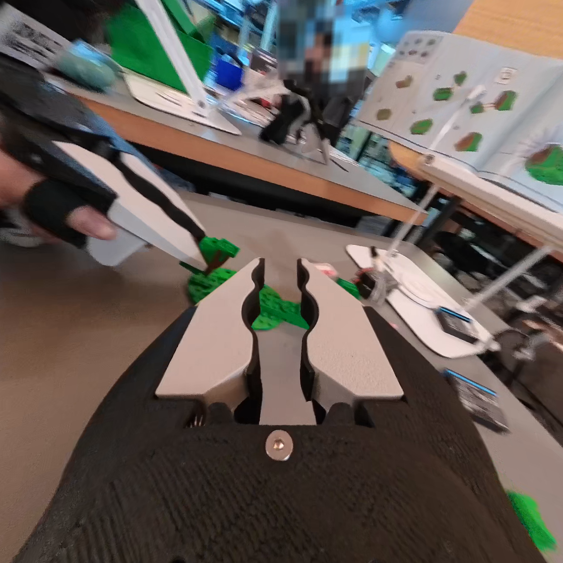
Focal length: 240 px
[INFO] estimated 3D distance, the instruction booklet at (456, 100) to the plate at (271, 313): 347 mm.
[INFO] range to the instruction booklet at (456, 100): 292 mm.
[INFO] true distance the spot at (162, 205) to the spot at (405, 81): 366 mm.
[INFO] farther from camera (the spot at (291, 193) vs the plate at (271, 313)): The spot at (291, 193).
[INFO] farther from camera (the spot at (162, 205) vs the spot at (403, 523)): The spot at (162, 205).
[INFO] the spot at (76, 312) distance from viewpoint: 166 mm.
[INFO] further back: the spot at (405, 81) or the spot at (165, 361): The spot at (405, 81).
